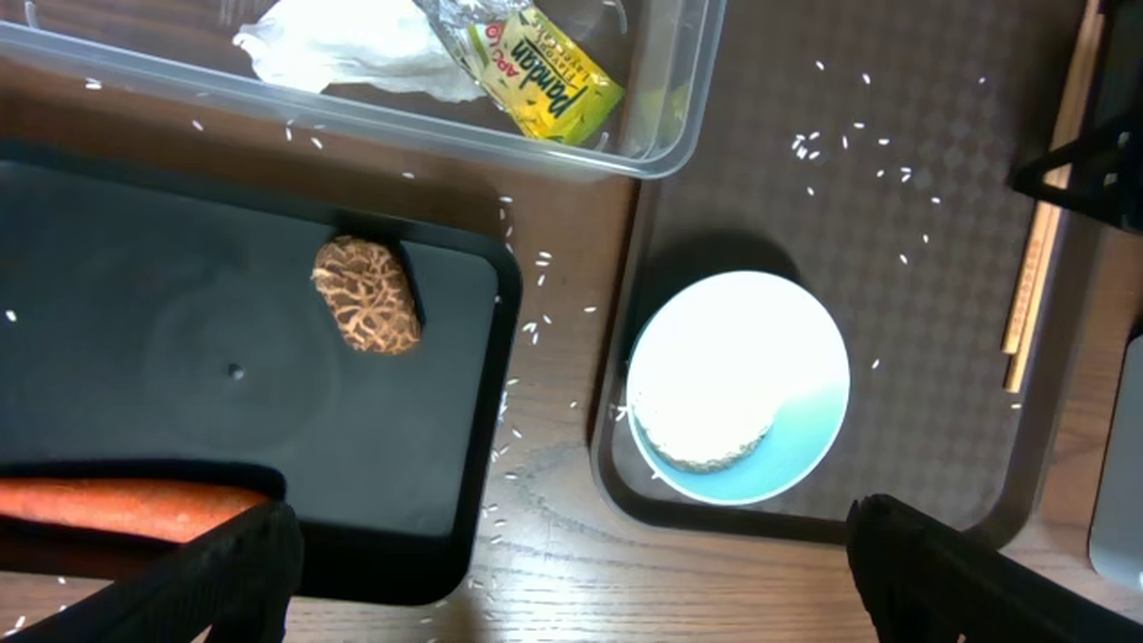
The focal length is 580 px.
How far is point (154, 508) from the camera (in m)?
0.274
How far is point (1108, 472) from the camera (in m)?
0.394
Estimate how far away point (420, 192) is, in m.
0.304
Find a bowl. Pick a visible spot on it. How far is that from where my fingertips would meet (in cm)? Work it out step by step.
Where the fingertips would meet: pixel (570, 527), depth ~ 9.5 cm
Bowl: pixel (743, 331), depth ~ 32.1 cm
Ahead = object depth - fingertip depth = 32.1 - 9.5 = 22.6 cm
Right of the fingertips ~ 9.4 cm
Down from the fingertips ~ -2.9 cm
Total distance = sqrt(ahead**2 + right**2 + down**2) = sqrt(22.6**2 + 9.4**2 + (-2.9)**2) = 24.6 cm
